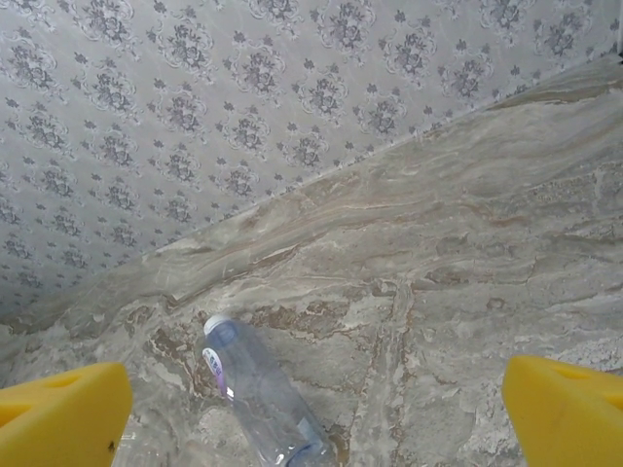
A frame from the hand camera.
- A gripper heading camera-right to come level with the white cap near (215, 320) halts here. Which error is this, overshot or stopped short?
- Overshot
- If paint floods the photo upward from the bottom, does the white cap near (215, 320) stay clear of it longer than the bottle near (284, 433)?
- Yes
